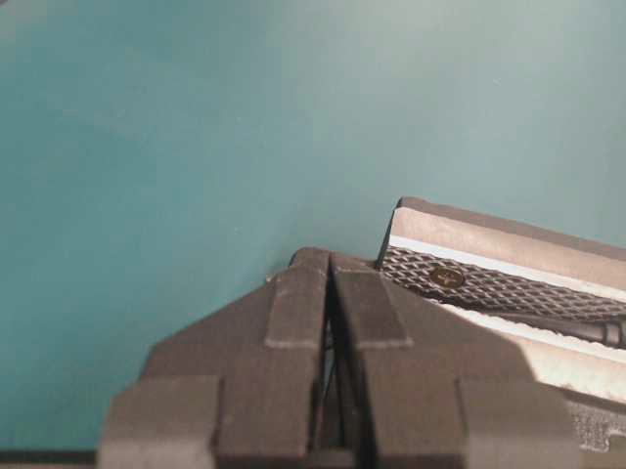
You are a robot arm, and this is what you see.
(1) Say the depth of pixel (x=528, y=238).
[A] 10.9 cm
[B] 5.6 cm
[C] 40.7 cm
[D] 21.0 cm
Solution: [D]
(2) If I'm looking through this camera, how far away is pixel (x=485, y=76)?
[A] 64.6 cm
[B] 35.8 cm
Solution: [B]
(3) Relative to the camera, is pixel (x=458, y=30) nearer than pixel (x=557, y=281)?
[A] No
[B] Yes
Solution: [A]
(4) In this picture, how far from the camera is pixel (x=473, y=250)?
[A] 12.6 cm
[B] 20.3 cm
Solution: [B]
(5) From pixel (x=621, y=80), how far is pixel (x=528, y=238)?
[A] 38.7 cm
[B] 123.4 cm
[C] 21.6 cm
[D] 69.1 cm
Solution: [C]
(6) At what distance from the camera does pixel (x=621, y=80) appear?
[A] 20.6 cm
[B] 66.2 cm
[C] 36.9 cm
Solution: [C]
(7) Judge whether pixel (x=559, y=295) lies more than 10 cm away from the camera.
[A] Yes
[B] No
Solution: [A]
